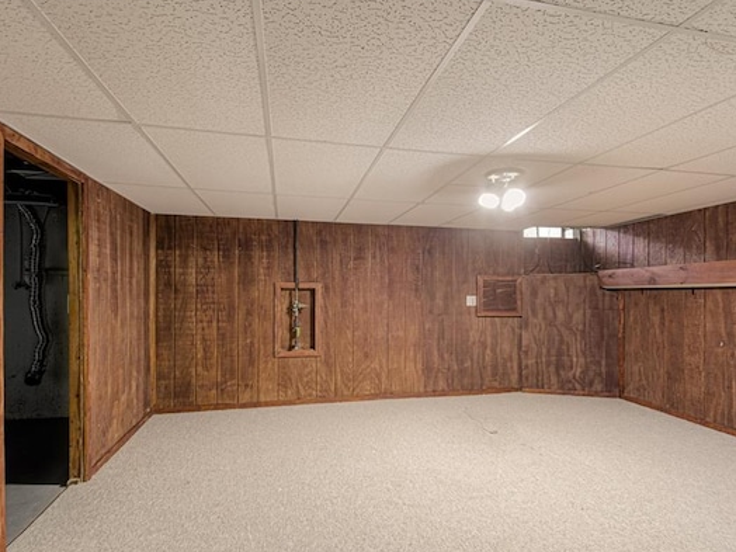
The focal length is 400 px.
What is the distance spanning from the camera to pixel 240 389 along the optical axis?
432 centimetres

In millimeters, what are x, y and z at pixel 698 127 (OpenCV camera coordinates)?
(1535, -689, 1762)

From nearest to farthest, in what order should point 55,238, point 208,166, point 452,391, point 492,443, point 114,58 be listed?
point 114,58
point 208,166
point 492,443
point 55,238
point 452,391

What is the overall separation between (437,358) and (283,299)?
6.32 feet

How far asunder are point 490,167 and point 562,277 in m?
2.83

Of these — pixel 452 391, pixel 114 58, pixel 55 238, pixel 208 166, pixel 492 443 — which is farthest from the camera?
pixel 452 391

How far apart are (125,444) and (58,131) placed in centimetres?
248

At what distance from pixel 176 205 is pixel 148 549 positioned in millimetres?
2768

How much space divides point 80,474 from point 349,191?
263 centimetres

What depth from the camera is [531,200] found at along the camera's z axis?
3.33m

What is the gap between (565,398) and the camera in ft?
14.6

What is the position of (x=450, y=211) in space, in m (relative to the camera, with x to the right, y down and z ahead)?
(0.81, -0.63, 3.85)

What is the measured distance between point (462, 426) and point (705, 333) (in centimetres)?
240

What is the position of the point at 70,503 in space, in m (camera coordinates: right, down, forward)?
(-1.74, 1.34, 2.45)

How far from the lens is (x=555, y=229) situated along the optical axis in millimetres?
5081

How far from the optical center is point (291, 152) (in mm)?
2244

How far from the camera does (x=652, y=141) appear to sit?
1.95m

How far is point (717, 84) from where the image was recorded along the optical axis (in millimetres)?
1393

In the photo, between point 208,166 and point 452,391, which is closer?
point 208,166

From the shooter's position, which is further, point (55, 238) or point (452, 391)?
point (452, 391)

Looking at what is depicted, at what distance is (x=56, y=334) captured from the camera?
388 centimetres

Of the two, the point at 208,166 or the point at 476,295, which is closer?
the point at 208,166

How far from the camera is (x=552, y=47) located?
121cm
